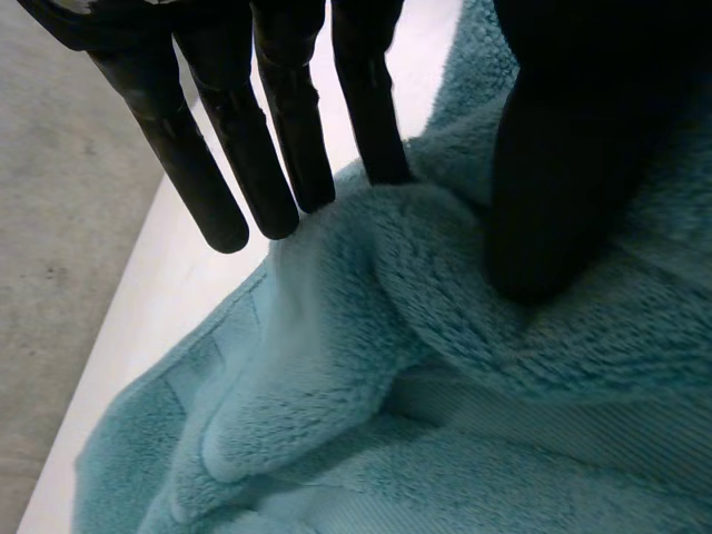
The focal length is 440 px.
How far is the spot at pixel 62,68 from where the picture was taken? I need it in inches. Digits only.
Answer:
25.7
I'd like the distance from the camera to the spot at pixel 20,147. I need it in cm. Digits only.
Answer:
56.3
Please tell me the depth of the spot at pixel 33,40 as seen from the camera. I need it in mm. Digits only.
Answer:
636
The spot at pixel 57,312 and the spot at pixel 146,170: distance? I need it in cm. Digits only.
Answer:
27.1
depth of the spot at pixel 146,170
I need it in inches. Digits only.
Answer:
27.2
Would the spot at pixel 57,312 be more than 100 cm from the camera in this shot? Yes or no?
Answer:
no
